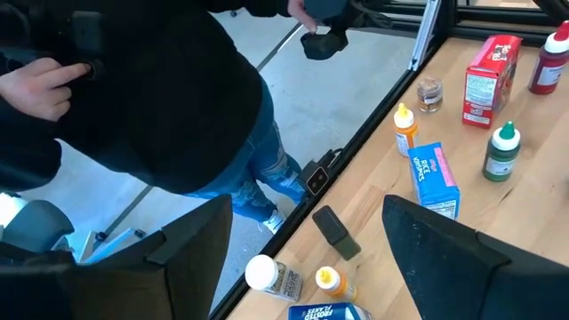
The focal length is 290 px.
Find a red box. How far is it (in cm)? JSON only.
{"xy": [491, 70], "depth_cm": 38.3}
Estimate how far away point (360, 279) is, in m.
0.430
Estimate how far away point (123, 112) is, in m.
0.464
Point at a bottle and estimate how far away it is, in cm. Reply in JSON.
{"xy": [502, 150], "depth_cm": 36.3}
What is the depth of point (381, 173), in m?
0.508
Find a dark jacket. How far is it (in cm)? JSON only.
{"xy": [158, 121], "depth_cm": 50.5}
